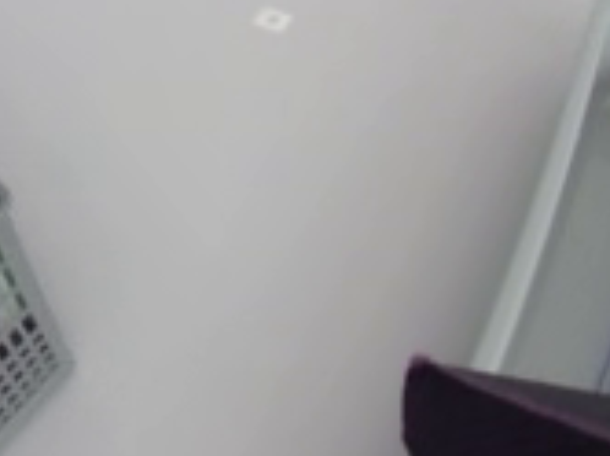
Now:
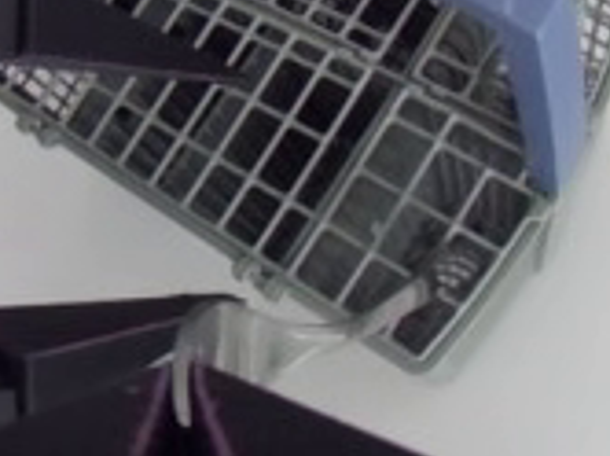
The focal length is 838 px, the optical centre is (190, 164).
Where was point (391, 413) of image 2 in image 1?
out of view
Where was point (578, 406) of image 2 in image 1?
out of view
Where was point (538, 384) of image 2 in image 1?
out of view
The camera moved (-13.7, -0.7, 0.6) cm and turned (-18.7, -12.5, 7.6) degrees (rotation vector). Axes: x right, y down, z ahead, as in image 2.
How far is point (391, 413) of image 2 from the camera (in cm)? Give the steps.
Same point in image 1: out of view, so can't triangulate
Estimated depth ≈ 33.4 cm
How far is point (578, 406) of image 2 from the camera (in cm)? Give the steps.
Same point in image 1: out of view, so can't triangulate
Estimated depth ≈ 30.6 cm
